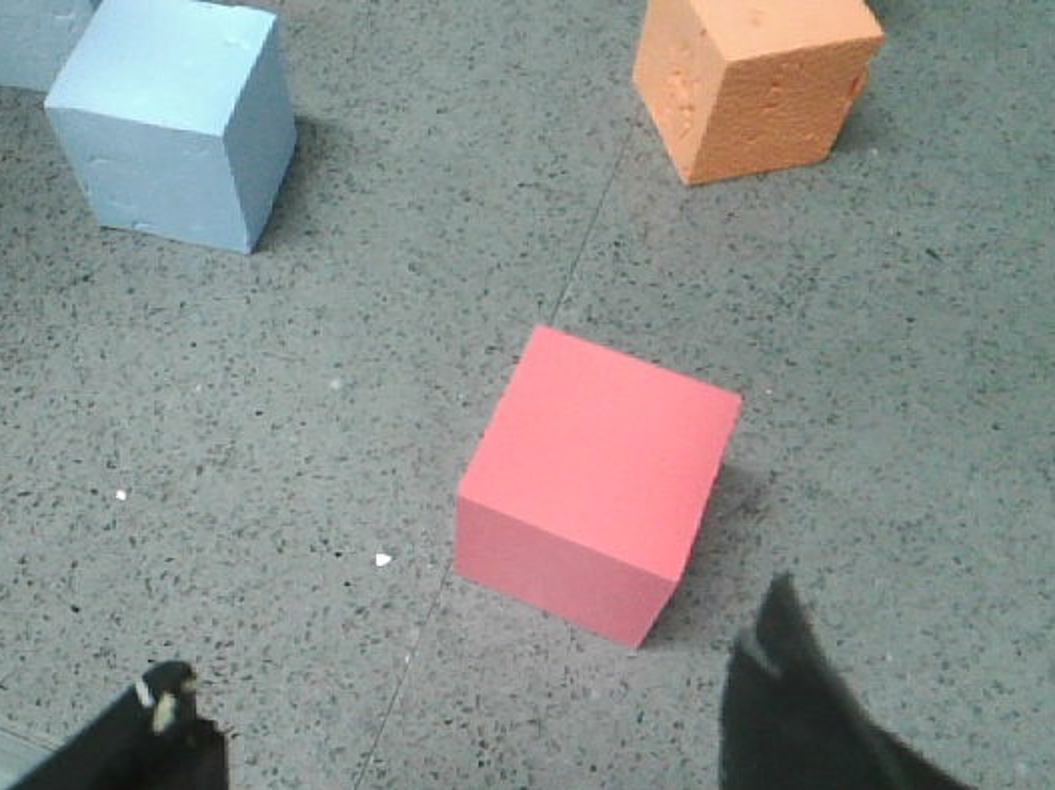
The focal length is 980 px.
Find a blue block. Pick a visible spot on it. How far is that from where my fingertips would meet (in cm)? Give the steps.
Where the fingertips would meet: at (471, 727), depth ~ 11.7 cm
Blue block: at (169, 109), depth ~ 32.3 cm
Forward = object depth - fingertip depth = 32.3 - 11.7 = 20.6 cm
Right of the fingertips ~ -9.3 cm
Down from the fingertips ~ -14.5 cm
Total distance = sqrt(forward**2 + right**2 + down**2) = sqrt(20.6**2 + (-9.3)**2 + (-14.5)**2) = 26.9 cm
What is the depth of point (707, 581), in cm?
31.1
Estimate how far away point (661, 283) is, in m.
0.365
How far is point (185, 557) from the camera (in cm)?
31.3
